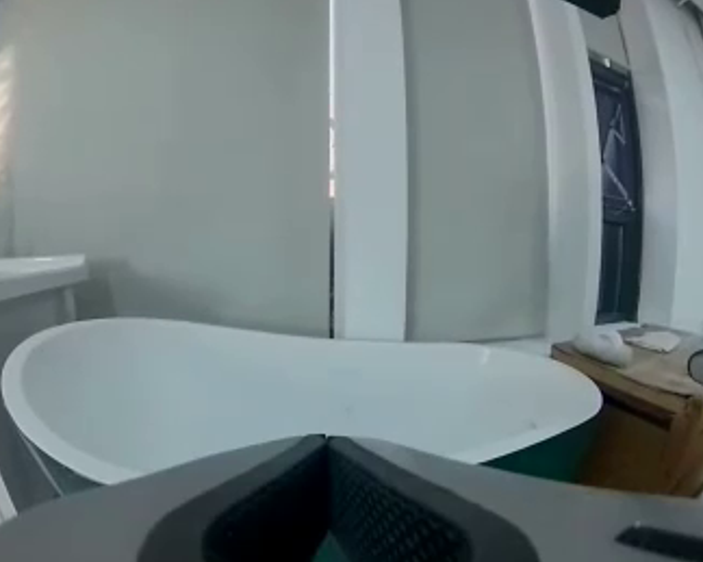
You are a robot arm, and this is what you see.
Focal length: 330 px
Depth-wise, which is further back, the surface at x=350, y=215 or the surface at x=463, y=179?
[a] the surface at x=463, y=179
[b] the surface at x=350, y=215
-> [a]
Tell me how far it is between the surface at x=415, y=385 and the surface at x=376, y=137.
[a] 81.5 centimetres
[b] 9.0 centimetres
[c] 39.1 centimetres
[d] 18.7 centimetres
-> [a]
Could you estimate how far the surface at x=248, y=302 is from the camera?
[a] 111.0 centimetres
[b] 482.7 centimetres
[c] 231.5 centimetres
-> [a]
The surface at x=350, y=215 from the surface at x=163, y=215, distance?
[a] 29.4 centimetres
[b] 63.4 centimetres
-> [b]
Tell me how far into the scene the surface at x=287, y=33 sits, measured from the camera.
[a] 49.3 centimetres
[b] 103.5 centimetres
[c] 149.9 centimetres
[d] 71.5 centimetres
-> [b]
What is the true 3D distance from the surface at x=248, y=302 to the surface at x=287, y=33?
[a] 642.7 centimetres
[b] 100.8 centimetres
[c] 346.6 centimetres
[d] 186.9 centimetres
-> [b]
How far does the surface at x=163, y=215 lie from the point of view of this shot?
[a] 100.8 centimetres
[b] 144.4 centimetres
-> [a]
